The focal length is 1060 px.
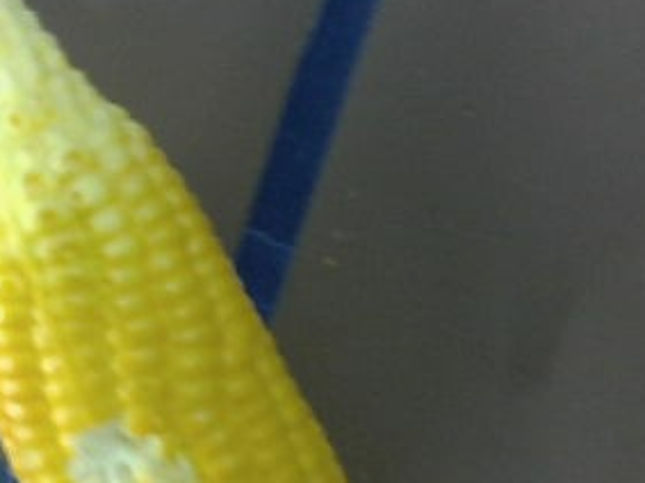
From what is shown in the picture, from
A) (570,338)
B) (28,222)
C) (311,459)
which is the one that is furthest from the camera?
(570,338)

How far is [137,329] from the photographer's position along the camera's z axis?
0.150 meters

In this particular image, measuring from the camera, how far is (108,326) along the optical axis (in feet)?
0.488

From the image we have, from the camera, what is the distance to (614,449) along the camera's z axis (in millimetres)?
218

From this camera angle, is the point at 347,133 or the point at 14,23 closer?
the point at 14,23

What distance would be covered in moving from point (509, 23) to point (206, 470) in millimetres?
98

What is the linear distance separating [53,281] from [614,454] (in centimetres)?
12.4

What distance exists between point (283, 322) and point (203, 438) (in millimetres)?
49

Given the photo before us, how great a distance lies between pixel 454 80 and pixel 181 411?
8.2 cm

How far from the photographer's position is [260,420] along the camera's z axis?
160 mm

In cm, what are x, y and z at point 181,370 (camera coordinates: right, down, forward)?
(-2.1, 1.9, 15.3)

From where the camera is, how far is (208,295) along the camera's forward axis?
158 mm

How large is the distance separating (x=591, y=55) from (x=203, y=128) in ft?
0.234

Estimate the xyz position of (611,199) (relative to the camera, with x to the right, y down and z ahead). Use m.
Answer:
(0.053, -0.008, 0.208)

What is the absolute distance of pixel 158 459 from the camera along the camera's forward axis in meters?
0.151

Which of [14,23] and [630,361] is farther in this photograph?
[630,361]

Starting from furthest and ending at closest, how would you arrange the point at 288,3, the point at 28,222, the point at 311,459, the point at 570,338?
the point at 570,338, the point at 288,3, the point at 311,459, the point at 28,222

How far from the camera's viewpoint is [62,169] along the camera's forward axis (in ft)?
0.486

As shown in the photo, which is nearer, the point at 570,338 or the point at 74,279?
the point at 74,279

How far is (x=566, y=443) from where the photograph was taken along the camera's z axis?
21.5 cm

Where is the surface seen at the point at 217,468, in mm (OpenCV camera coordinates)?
(-15, 34, 154)

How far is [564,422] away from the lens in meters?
0.214

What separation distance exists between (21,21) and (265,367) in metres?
0.064
